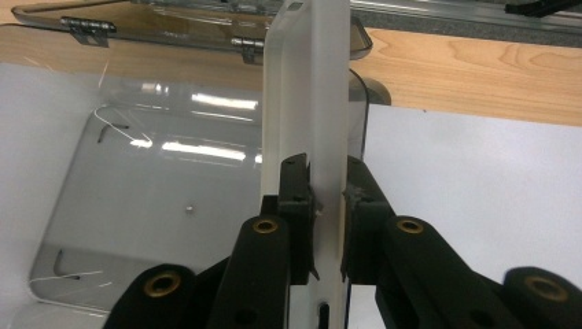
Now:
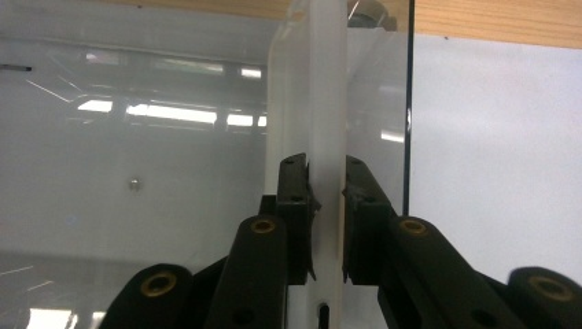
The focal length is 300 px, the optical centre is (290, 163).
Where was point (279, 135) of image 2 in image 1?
hidden
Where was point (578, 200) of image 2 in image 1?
[532, 242]
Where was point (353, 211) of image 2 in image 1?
on the gripper
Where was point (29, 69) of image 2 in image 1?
[127, 127]
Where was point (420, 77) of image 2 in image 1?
[403, 140]
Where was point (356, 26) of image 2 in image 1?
[355, 100]
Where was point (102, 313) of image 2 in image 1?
hidden
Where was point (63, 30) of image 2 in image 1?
[150, 101]
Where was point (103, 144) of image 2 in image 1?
[170, 180]
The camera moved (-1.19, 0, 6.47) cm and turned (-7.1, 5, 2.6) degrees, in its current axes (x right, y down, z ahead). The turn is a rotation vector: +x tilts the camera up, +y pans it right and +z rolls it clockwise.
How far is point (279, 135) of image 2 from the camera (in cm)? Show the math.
Same point in image 1: hidden, so can't triangulate
Depth ≈ 18.0 cm
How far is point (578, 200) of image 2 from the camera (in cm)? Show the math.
Same point in image 1: (532, 242)
Lens distortion: small
With the camera's turn undone = (532, 242) rotated by (7.1, -5, -2.6) degrees = (489, 190)
Shift in x = 489 - 578 = -89 px
Pixels from centre = 489 - 290 = 199 px
Depth = (focal length * move right - pixels from centre * move ahead) / shift = (300 * (-1.19) - 199 * 6.47) / (-89) = (-357 - 1287.53) / (-89) = -1644.53 / (-89) = 18.5 cm
